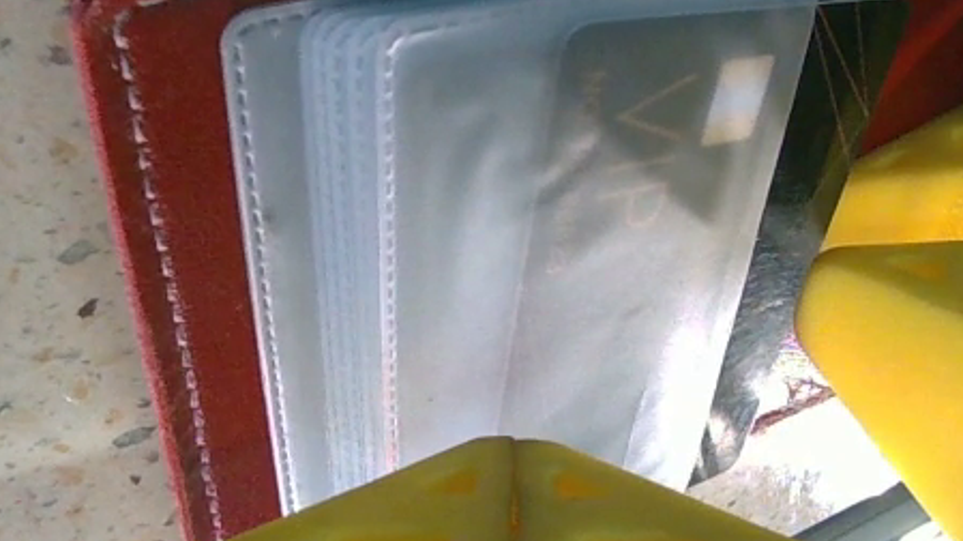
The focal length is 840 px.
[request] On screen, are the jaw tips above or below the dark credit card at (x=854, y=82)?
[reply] In the camera image, the jaw tips are below the dark credit card at (x=854, y=82).
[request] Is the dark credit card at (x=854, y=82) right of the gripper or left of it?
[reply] Relative to my fingers, the dark credit card at (x=854, y=82) is on my right.
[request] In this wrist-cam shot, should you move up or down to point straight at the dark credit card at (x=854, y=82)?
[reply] In the wrist camera frame, the gripper points at the dark credit card at (x=854, y=82) by going up.
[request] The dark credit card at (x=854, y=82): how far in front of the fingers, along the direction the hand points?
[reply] In the pointing direction, the distance still to close between the jaws and the dark credit card at (x=854, y=82) is 37 millimetres.
